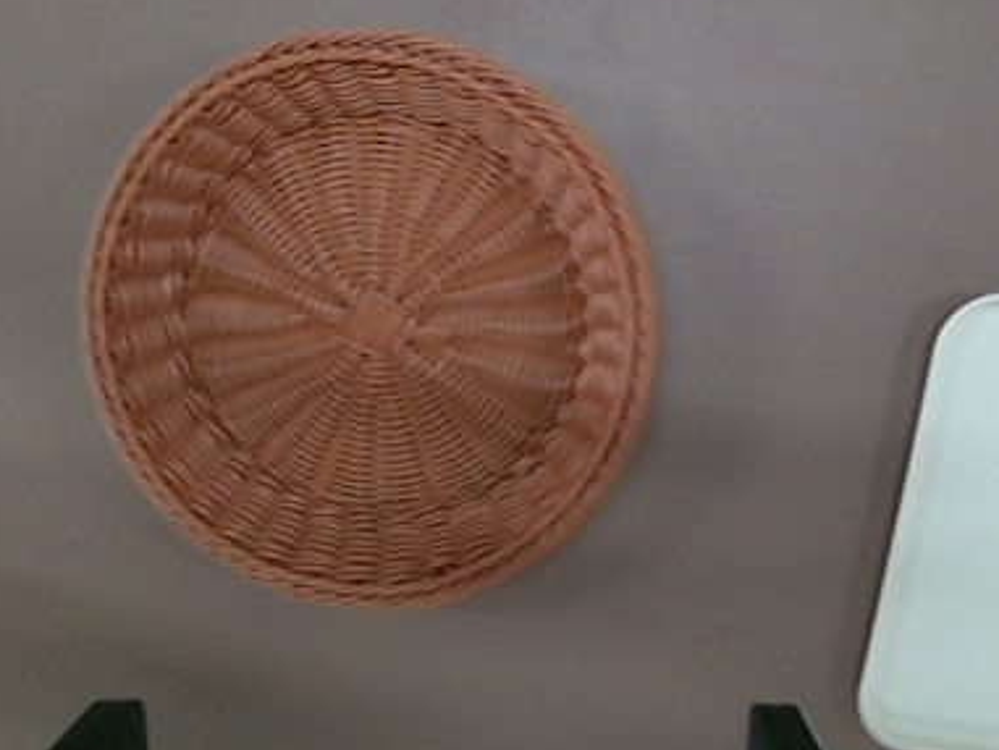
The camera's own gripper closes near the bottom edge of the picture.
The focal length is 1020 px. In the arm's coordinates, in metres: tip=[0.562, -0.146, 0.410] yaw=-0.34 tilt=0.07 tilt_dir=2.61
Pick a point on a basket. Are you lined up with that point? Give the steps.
Basket: pixel (376, 336)
Spot straight below the gripper: (552, 377)
Offset right in the image ≈ -0.095 m
Offset up in the image ≈ 0.023 m
Image right, in the arm's axes = (cos(yaw), sin(yaw)) = (cos(-0.34), sin(-0.34)) = (0.943, -0.333)
Image up, in the arm's axes = (-sin(yaw), cos(yaw)) = (0.333, 0.943)
Move = offset right × image right + offset up × image up = -0.095 × (0.943, -0.333) + 0.023 × (0.333, 0.943) = (-0.082, 0.053) m
Goal = tip + move = (0.562, -0.146) + (-0.082, 0.053) = (0.480, -0.093) m
Distance to move = √((-0.082)² + 0.053²) = 0.098 m
Lined up (within 0.02 m)? 0.098 ≥ 0.02, so no
